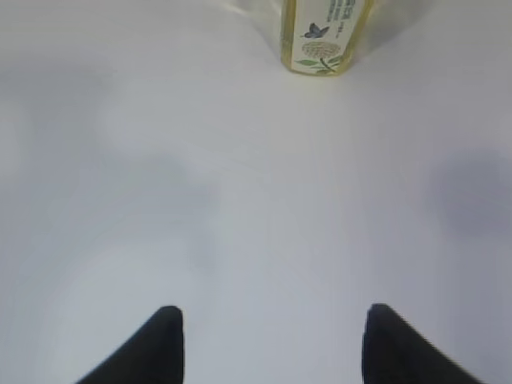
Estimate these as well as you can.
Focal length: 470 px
[INFO] finger alignment to the bottle at (322, 29) (centimeters; count right and up as positive): (3.7, 7.5)
[INFO] the bottle at (322, 29) ahead of fingertips along the gripper's axis (centimeters): 25.1
